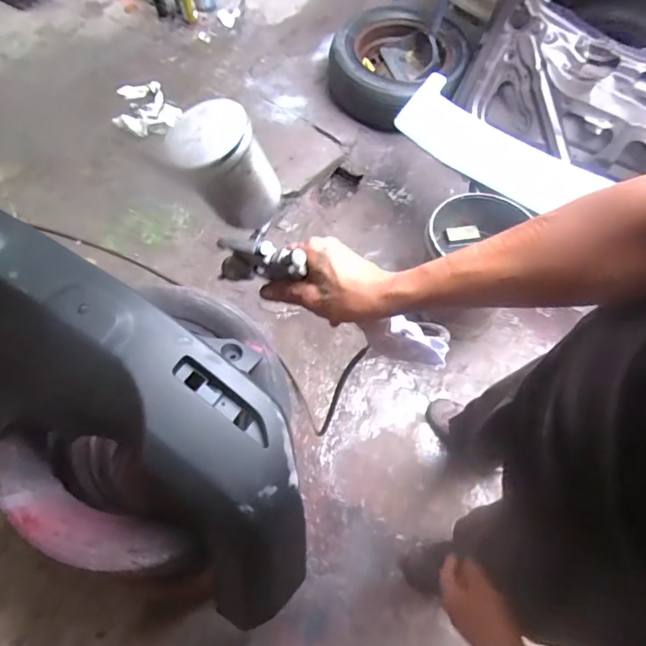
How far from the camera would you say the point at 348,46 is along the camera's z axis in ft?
6.008

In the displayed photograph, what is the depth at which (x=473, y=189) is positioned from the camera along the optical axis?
149.5cm

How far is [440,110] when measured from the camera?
146.3 cm

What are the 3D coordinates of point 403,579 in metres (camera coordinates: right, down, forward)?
(0.198, 0.631, 1.169)

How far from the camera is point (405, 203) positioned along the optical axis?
5.902 ft

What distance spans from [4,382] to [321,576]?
2.816 feet

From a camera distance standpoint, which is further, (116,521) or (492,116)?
(492,116)

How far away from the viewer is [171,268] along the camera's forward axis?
166.6 cm

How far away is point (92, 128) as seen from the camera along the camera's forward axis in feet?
6.559

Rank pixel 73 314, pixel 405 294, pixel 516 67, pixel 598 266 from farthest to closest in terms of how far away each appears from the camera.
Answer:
pixel 516 67
pixel 73 314
pixel 405 294
pixel 598 266

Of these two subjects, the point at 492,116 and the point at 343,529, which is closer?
the point at 343,529

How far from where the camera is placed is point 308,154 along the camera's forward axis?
6.139 feet

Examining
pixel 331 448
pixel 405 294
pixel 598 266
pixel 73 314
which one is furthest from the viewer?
pixel 331 448

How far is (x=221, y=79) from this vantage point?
79.93 inches

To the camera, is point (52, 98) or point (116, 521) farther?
point (52, 98)

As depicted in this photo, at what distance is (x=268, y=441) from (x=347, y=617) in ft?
2.055

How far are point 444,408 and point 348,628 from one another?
600mm

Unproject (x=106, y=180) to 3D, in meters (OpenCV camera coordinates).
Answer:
(-0.854, -0.563, 1.878)

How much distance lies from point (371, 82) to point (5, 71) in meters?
1.740

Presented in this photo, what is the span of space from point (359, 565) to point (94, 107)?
2.049 meters

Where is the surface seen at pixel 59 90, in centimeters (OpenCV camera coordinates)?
(-117.5, -103.7, 212.1)

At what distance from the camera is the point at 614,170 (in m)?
1.514

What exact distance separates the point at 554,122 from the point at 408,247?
0.622m
